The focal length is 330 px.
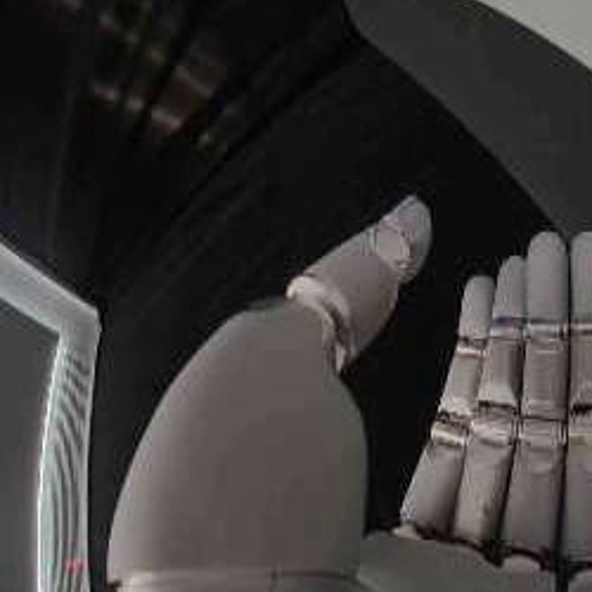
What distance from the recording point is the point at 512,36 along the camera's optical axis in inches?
7.10

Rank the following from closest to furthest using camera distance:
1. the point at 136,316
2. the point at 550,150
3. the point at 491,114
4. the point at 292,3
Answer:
the point at 550,150 < the point at 491,114 < the point at 292,3 < the point at 136,316

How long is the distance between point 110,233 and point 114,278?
0.24 metres

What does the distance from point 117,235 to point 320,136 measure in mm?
1195

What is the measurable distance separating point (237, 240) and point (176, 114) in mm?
639

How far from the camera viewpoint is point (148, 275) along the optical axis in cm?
159.0

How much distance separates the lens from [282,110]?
4.710 feet

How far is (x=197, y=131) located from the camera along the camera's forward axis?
4.886ft

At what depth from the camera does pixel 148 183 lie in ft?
5.20

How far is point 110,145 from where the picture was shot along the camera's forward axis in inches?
56.81

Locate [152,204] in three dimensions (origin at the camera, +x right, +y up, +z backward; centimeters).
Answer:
(-75.7, 38.7, -164.8)

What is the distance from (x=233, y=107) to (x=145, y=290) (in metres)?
0.79

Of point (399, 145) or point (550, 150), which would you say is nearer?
point (550, 150)

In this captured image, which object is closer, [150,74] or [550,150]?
[550,150]

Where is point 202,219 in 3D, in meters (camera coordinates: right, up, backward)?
(-0.425, 0.278, -1.459)

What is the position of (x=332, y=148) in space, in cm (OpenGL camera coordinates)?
(11.9, 43.7, -116.1)

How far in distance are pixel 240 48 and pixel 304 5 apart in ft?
1.00

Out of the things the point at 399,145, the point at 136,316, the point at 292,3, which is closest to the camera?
the point at 399,145

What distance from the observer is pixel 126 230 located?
1.70m

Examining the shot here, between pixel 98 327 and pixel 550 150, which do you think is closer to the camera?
pixel 550 150

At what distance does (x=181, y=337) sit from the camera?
124.0cm

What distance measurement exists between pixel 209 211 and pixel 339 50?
0.81 metres

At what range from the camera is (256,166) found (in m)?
1.36
